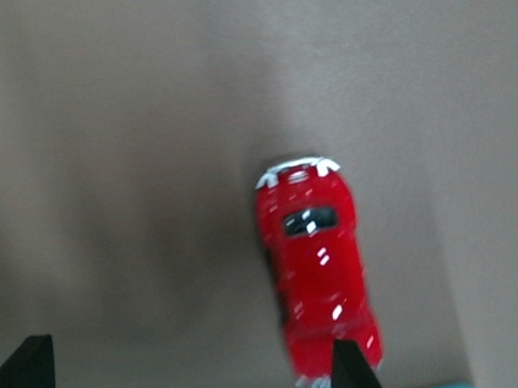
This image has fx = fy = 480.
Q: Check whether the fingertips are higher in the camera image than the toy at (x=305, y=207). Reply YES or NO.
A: NO.
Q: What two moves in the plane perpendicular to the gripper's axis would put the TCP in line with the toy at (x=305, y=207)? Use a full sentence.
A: The alignment correction needed for the toy at (x=305, y=207) in gripper coordinates is 45 millimeters right and 41 millimeters up.
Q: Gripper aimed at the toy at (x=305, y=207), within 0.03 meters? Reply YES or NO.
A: NO
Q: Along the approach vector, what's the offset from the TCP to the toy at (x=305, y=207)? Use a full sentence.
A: The forward distance from the fingertips along the approach axis to the toy at (x=305, y=207) is 49 millimeters.
